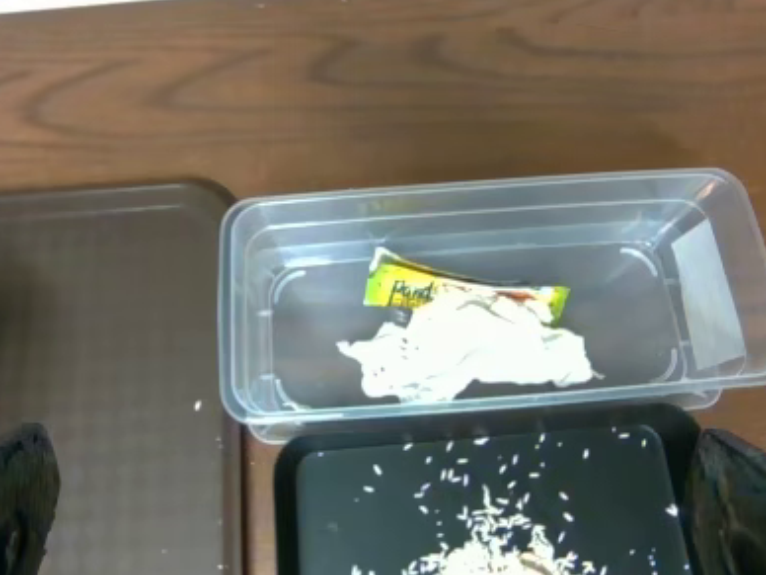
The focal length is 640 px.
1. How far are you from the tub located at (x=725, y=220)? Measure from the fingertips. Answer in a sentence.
The gap is 38.1 cm.
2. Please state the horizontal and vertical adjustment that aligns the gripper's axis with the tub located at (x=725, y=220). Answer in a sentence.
It's 22.3 cm right and 7.8 cm down.
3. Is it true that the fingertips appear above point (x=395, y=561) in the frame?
Yes.
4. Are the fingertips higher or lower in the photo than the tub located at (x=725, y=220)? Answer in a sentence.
The fingertips are lower in the photo.
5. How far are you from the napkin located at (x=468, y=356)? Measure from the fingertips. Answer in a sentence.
The gap is 34.3 cm.
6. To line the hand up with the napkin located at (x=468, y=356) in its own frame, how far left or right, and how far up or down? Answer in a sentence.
It's 6.8 cm right and 17.2 cm down.
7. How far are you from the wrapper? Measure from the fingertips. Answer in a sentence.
The gap is 35.4 cm.
